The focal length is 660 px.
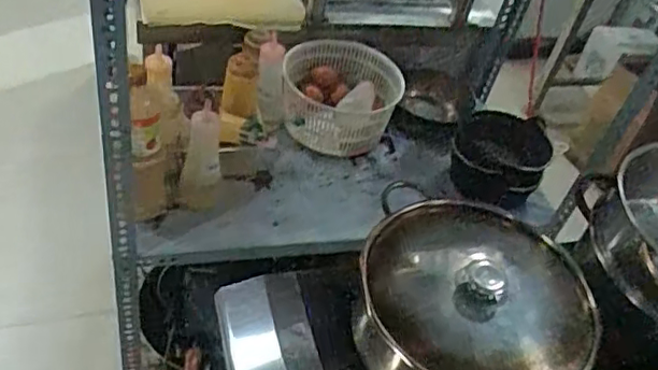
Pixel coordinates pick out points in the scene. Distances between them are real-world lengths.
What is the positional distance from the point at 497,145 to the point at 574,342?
62.9 cm

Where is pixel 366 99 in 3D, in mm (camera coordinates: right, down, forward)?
(72, -167, 1291)

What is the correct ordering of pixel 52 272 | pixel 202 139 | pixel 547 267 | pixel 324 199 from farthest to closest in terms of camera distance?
1. pixel 52 272
2. pixel 324 199
3. pixel 202 139
4. pixel 547 267

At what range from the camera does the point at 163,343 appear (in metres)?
1.343

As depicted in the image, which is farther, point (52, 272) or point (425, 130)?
point (52, 272)

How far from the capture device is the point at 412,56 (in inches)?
54.06

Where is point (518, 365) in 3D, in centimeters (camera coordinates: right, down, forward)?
(19.7, 18.7, 68.6)

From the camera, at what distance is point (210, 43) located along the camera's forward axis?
4.112 ft

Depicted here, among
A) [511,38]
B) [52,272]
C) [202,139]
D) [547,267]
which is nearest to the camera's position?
[547,267]

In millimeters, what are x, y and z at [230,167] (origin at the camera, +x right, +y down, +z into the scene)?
(-166, -30, 1119)

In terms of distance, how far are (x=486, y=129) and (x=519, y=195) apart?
0.470 ft

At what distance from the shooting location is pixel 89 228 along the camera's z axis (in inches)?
66.44

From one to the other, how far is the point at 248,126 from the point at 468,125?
0.440 meters

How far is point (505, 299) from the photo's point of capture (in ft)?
2.337

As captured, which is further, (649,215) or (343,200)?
(343,200)

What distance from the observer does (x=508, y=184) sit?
1.223m

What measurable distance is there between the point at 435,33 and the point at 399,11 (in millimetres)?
100

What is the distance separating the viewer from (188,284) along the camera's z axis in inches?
51.33

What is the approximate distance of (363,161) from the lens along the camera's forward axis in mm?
1266

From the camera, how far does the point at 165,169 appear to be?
103.0cm

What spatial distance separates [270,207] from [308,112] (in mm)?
206

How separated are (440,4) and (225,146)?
0.561 meters

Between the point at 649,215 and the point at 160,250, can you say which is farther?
the point at 160,250
